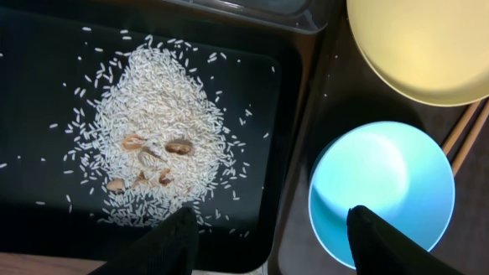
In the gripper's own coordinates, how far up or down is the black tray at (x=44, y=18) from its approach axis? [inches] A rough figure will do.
up by 2 inches
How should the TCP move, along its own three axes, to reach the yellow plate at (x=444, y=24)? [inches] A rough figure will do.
right by 6 inches, then up by 2 inches, then forward by 8 inches
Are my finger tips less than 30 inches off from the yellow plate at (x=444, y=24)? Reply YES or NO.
YES
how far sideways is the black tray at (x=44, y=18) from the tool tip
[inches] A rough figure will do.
left by 7 inches
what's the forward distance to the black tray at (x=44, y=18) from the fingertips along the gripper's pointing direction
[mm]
165 millimetres
